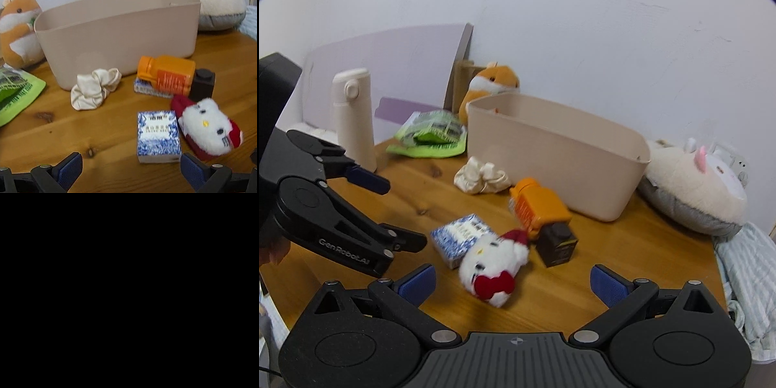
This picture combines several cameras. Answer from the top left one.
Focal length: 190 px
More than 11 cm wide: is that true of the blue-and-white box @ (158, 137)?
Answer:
no
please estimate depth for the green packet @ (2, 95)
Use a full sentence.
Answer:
As far as I can tell, the green packet @ (2, 95) is 30.3 cm from the camera.
